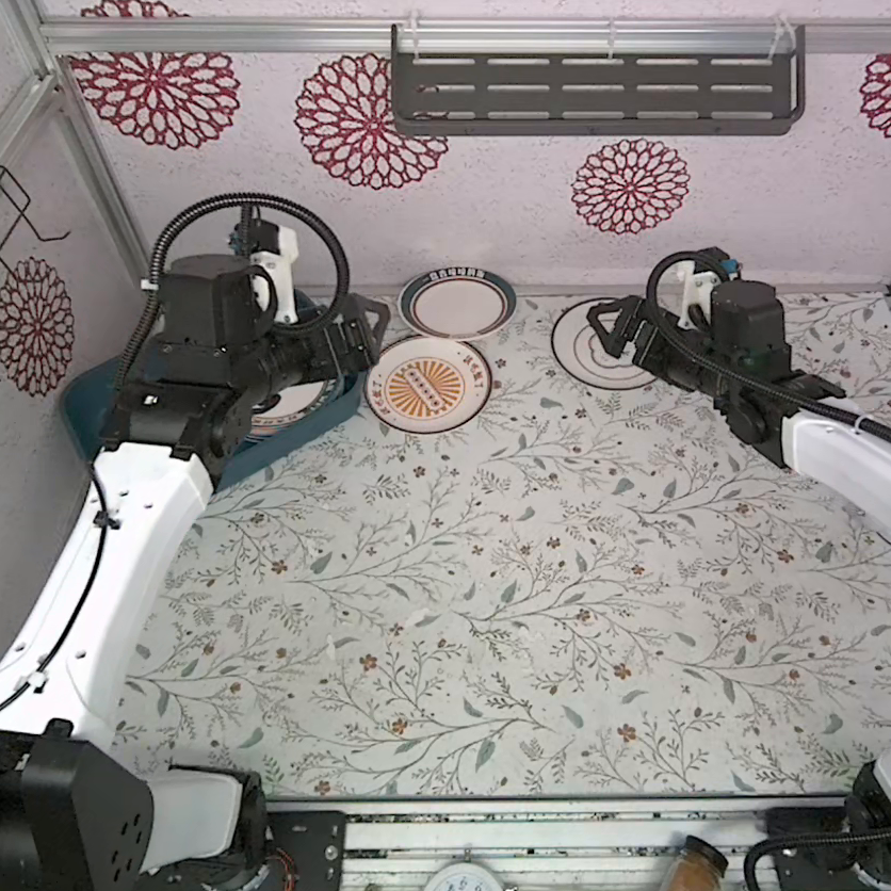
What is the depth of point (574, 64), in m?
1.00
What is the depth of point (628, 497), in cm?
101.7
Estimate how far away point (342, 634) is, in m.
0.89
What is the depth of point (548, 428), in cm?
108.6
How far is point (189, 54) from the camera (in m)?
0.99
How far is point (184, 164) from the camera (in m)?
1.11
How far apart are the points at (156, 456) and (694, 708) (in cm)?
62.7
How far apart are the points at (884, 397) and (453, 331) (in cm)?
61.9
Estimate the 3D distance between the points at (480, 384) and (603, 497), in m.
0.24
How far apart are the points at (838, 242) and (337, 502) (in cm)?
85.5
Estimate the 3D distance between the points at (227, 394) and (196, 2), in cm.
61.0
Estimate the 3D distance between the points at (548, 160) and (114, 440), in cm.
76.6
